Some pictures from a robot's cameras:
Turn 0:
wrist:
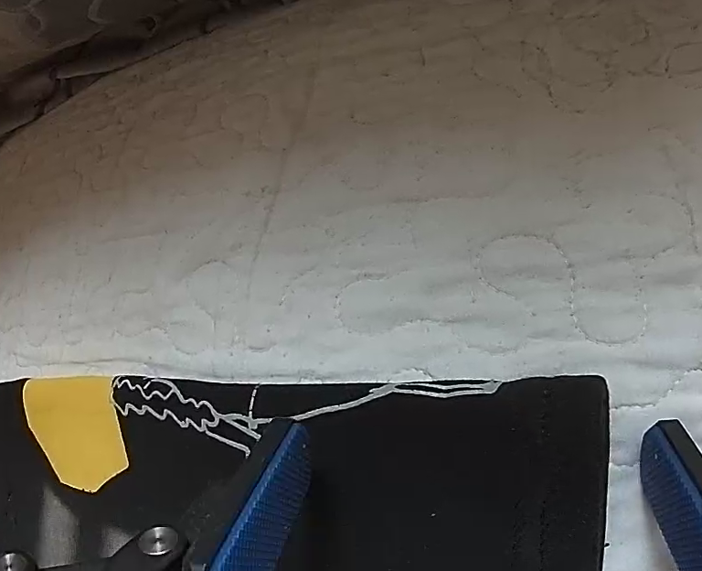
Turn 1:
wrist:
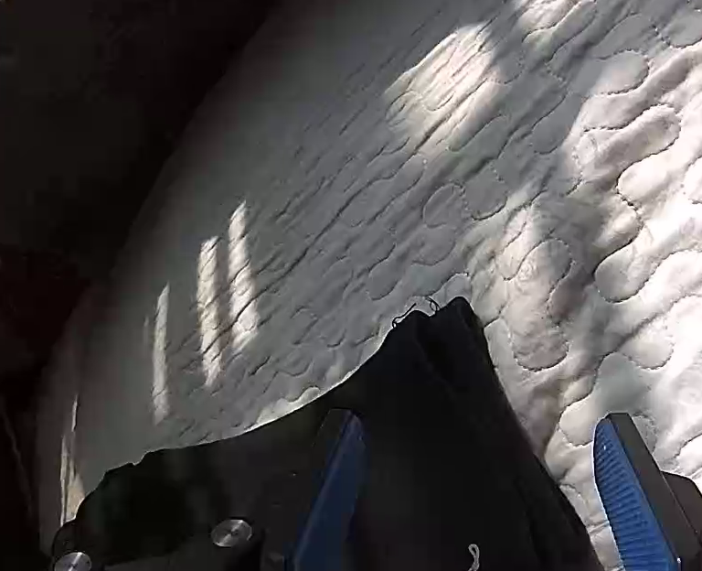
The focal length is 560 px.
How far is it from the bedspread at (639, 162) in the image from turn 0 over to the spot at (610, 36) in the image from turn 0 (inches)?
around 1.7 inches

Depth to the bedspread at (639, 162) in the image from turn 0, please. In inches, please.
around 4.9 inches

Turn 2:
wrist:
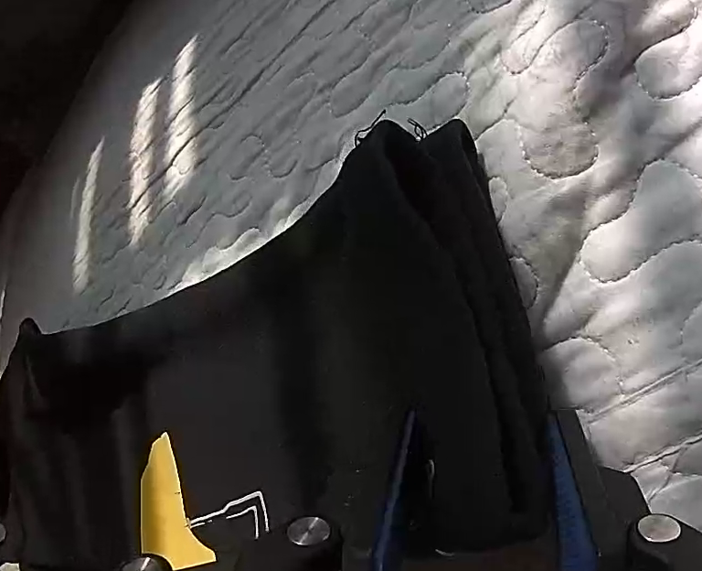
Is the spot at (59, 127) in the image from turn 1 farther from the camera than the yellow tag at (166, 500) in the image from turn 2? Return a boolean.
true

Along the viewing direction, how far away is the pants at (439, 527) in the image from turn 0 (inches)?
around 4.4 inches

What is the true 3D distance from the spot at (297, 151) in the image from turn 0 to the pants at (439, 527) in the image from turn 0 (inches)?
around 4.7 inches

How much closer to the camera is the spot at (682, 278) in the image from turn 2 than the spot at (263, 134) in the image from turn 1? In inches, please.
10.2 inches

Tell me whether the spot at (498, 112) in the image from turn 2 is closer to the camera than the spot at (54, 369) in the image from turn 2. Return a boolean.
true

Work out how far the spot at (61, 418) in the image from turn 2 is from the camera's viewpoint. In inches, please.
around 11.2 inches

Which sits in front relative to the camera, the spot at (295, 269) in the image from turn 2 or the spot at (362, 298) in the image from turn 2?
the spot at (362, 298) in the image from turn 2

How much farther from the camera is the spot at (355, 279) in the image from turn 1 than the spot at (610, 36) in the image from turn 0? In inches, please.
4.7 inches

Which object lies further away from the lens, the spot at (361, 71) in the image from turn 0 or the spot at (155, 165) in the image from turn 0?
the spot at (155, 165) in the image from turn 0

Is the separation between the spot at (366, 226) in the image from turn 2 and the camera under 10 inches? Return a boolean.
true

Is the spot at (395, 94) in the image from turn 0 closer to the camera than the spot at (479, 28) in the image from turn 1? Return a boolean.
true

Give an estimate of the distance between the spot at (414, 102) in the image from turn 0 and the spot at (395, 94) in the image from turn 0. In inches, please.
around 0.3 inches

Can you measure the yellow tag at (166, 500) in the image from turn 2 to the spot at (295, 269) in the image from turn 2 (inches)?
around 4.8 inches

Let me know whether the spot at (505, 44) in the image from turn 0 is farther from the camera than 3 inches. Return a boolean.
true

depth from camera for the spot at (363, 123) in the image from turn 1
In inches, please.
around 11.2 inches

